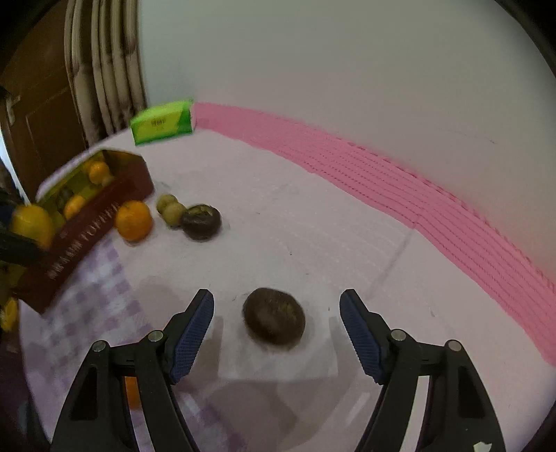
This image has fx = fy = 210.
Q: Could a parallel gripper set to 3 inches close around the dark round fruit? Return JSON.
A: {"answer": true}
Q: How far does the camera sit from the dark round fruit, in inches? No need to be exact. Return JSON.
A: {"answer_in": 5}
